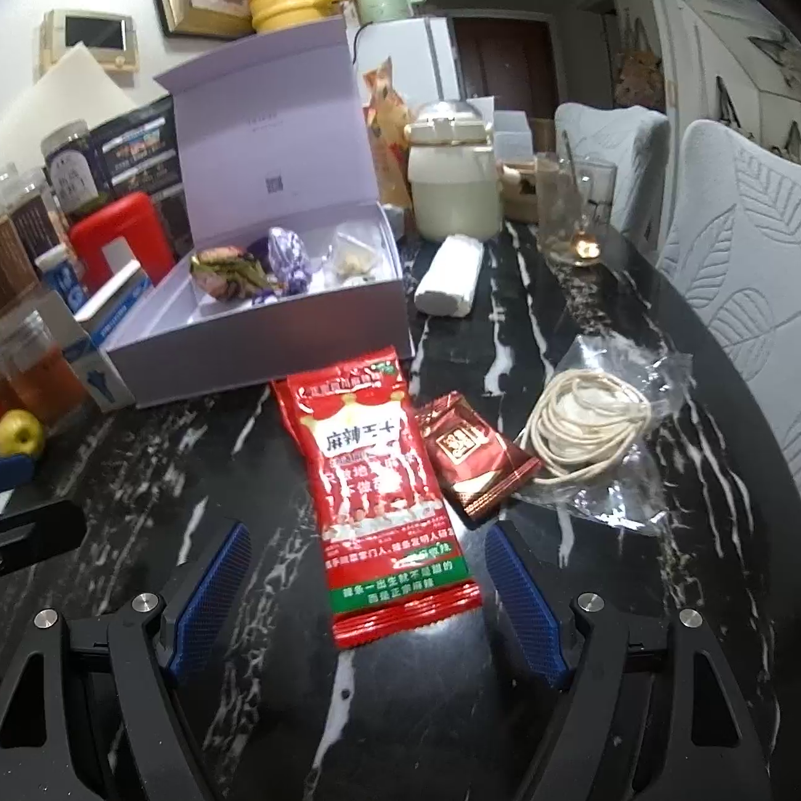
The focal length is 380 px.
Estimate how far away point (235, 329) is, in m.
0.227
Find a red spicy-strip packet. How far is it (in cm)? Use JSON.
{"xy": [394, 563], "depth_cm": 13.9}
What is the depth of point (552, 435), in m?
0.167
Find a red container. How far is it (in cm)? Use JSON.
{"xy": [130, 218], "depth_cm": 28.2}
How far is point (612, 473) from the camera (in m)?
0.156
